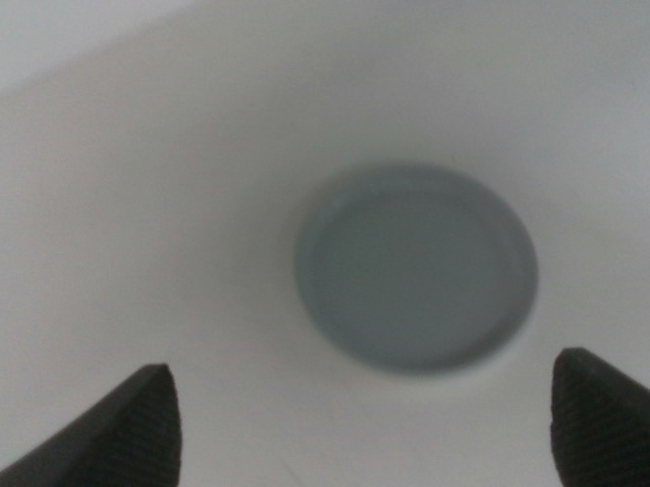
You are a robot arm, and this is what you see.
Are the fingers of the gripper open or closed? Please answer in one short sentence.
The gripper is open.
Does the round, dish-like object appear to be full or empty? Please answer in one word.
Empty
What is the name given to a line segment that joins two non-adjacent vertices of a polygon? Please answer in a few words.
A diagonal
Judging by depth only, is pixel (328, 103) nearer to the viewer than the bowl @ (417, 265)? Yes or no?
No.
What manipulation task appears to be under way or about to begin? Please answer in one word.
Grasping
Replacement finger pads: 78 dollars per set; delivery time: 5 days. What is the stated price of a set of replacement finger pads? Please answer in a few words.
78 dollars per set
